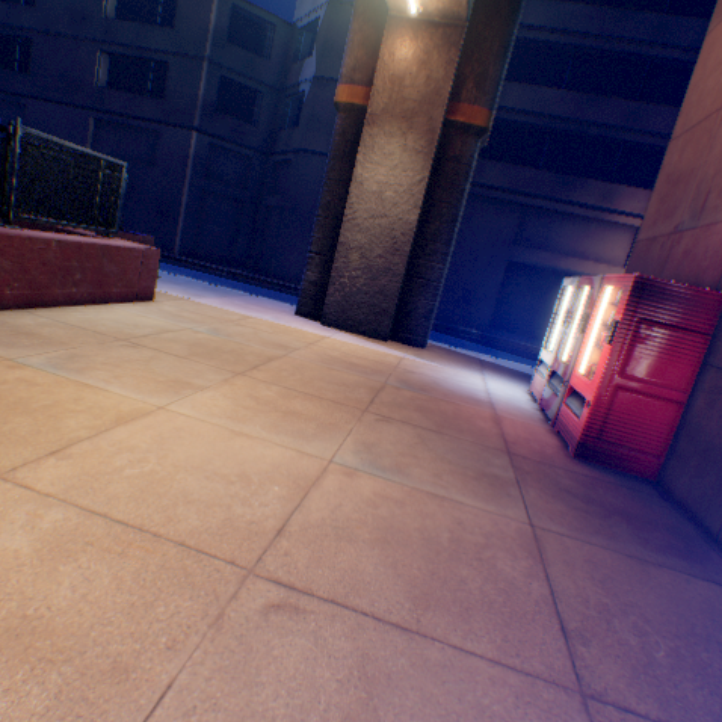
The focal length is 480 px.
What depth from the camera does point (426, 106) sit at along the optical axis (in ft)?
30.7

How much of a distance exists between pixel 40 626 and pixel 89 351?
3.76m

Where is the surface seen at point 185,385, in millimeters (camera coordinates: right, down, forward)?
(-1701, 240, 4602)

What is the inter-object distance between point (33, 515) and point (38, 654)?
86 cm

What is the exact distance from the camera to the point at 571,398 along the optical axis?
6.11 meters

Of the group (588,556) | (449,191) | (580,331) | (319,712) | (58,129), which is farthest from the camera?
(58,129)

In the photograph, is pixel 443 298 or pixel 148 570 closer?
pixel 148 570

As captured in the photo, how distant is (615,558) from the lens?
3344 mm

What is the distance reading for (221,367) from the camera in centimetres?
549

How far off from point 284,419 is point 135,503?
189cm

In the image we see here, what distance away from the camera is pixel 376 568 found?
2.57 meters

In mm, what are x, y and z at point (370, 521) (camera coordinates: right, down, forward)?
(56, 997, 3013)

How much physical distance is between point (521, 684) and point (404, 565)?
2.56 ft

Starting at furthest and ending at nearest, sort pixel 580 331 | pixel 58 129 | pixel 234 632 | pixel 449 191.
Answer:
pixel 58 129, pixel 449 191, pixel 580 331, pixel 234 632

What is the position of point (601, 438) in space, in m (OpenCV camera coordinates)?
(2.58, 0.84, 5.30)

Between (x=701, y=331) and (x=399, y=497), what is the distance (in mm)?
3715

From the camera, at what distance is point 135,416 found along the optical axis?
3666 millimetres

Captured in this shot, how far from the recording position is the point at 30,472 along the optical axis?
263 cm

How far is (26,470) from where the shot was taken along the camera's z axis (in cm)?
263

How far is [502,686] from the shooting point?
201cm

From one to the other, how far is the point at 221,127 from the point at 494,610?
2452 centimetres

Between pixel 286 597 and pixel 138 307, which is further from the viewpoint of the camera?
pixel 138 307

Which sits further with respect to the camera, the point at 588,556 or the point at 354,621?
the point at 588,556
